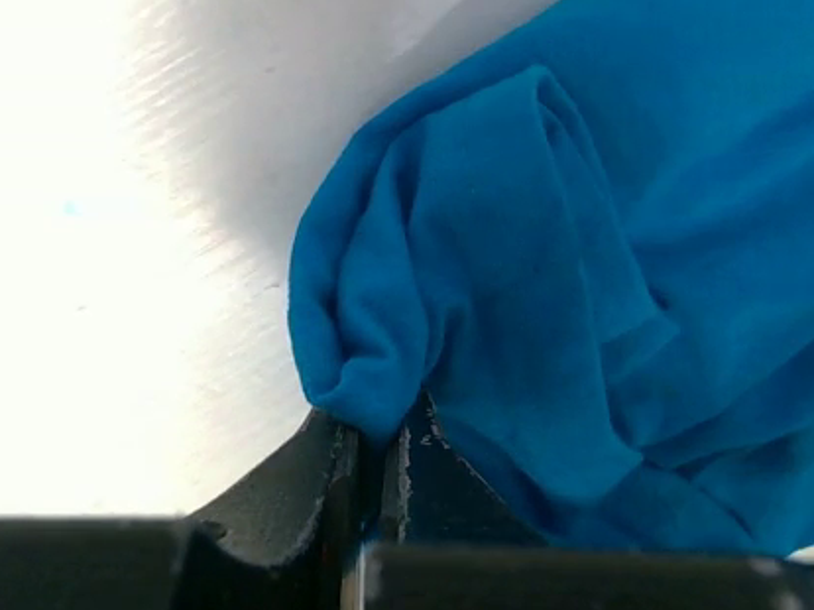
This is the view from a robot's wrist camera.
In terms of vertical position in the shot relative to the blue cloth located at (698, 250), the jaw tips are further down.
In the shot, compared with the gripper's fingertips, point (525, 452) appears lower.
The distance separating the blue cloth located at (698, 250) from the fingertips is 7cm.
